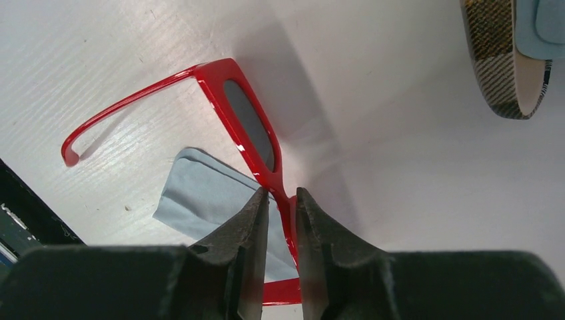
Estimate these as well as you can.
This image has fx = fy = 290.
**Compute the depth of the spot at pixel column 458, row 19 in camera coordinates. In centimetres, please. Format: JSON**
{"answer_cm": 12.3}

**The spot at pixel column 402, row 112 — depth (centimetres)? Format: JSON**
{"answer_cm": 14.5}

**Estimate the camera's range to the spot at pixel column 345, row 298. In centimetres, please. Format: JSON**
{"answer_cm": 4.7}

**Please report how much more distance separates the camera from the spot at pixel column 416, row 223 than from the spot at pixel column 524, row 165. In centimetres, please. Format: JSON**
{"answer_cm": 2.8}

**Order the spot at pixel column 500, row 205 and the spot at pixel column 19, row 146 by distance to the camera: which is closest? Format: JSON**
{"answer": "spot at pixel column 500, row 205"}

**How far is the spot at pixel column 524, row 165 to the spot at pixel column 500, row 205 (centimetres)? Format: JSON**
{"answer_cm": 2.6}

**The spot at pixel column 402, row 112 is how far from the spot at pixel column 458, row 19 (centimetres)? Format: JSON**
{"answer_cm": 4.6}

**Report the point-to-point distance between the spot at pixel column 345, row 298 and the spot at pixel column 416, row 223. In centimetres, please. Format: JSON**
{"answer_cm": 14.5}

